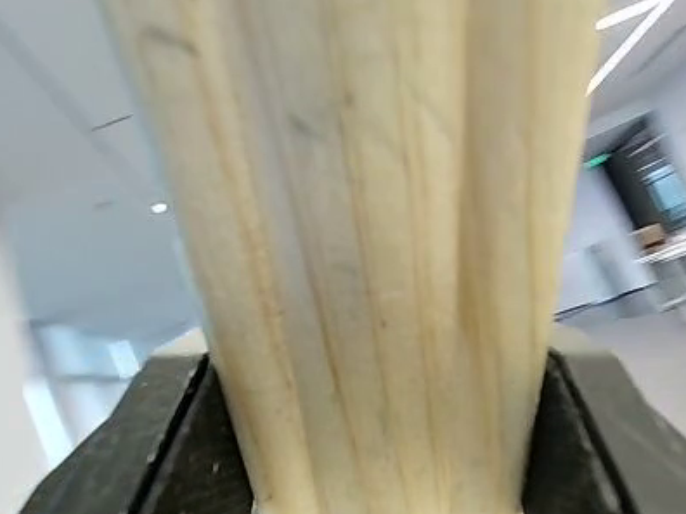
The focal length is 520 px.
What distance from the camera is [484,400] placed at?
0.07 metres

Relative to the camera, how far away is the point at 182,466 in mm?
62

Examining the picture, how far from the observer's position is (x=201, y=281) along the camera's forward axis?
0.07 meters

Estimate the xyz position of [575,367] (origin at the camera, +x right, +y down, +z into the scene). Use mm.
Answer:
(30, 14, 65)

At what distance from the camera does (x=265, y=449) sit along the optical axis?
0.08 meters

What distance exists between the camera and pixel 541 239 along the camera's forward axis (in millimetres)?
61

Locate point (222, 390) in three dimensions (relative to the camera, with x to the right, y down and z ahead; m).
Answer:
(-0.017, 0.019, 0.074)

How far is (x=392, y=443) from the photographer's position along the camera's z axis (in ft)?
0.24

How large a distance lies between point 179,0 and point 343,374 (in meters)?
0.05

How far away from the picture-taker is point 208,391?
0.07m

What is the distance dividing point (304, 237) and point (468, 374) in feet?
0.09

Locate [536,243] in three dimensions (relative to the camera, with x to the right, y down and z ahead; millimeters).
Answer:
(23, -2, 61)

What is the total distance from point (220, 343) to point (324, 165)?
2.7 centimetres

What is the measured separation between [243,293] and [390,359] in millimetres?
20

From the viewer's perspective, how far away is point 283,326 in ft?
0.22

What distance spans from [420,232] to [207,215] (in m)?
0.03

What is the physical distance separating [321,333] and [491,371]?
2.3 centimetres

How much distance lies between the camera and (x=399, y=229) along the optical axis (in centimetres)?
6.1
